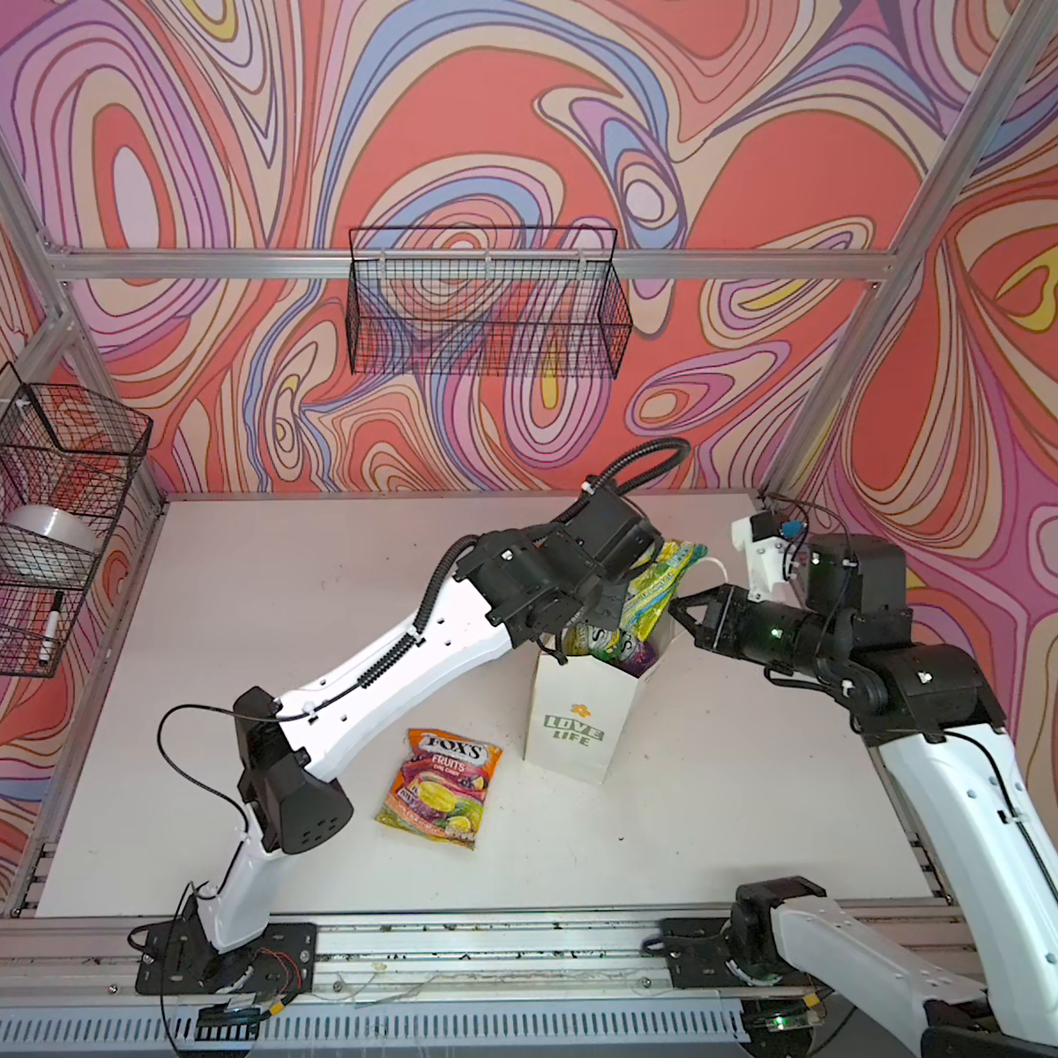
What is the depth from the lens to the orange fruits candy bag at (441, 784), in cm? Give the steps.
True size ≈ 12.5 cm
Edge pixels: (395, 771), (487, 797)
Apparent size = √((487 − 395)² + (797 − 771)²) = 96 px
Focal length ≈ 650 px
Distance from the camera = focal length × true size ÷ apparent size = 650 × 12.5 ÷ 96 = 84.6 cm
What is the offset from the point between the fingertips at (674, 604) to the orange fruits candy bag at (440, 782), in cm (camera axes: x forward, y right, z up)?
13.8, -25.6, -24.4
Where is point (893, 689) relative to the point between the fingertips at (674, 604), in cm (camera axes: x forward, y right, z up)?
-25.4, 6.2, -4.1
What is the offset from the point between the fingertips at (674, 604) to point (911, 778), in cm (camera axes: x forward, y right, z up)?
-25.5, 7.3, -10.4
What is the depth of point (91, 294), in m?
0.964
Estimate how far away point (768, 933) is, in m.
0.652
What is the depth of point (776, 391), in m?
1.121
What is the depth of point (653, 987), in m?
0.734
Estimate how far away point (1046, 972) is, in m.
0.379
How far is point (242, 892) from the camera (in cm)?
57.1
